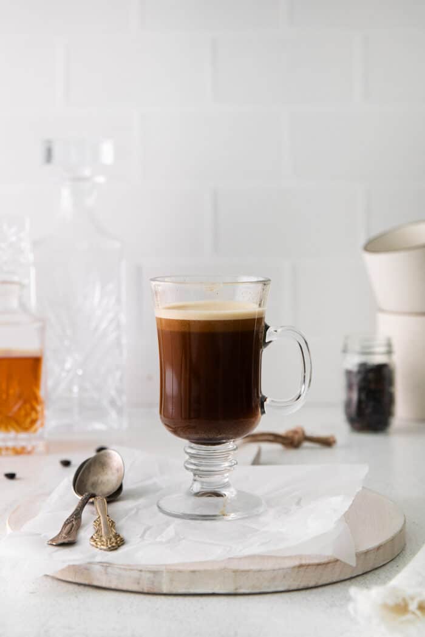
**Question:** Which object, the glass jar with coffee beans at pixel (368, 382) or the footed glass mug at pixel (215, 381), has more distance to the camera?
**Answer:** The glass jar with coffee beans is the farther one.

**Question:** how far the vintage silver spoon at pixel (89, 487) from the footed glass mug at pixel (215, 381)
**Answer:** Just about 10.8cm.

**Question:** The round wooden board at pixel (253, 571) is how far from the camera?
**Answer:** Roughly 68.2cm.

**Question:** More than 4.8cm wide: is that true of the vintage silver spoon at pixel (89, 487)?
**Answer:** No.

